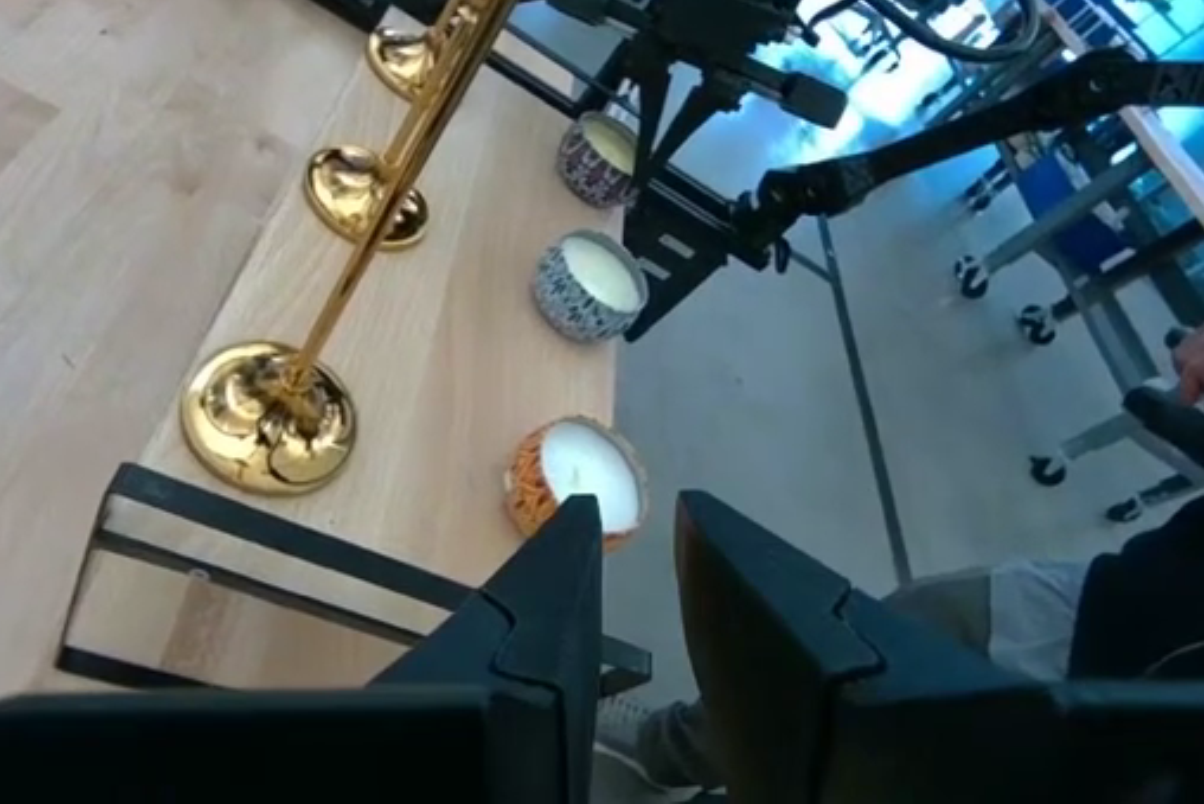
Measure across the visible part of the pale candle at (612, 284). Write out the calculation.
Physical size: about 5.6 cm
Edge pixels: (567, 239), (637, 309)
Apparent size = sqrt((637 - 567)^2 + (309 - 239)^2) = 99 px
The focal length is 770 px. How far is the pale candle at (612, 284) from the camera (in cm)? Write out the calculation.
Distance = focal length * physical size / apparent size = 770 * 5.6 / 99 = 43.6 cm
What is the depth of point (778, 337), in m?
2.593
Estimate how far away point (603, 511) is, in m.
0.333
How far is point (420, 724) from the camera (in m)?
0.035
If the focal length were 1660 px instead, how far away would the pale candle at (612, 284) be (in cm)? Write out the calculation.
Distance = focal length * physical size / apparent size = 1660 * 5.6 / 99 = 93.9 cm
